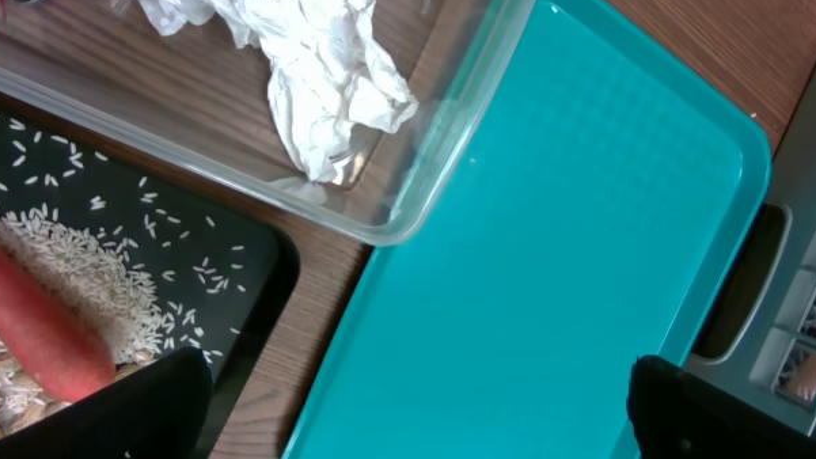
How distant is the teal tray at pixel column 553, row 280 from the gripper fingertips? In m, please. Leave out the unit.
=> 0.272
